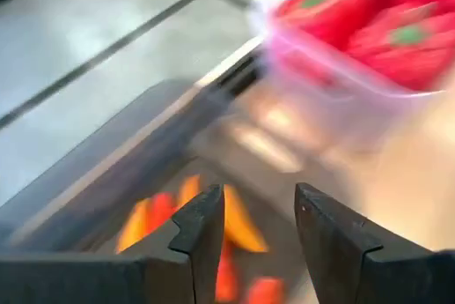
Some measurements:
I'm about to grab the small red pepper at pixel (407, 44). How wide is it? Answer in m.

The small red pepper at pixel (407, 44): about 0.055 m.

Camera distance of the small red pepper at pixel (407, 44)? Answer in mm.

Approximately 177 mm.

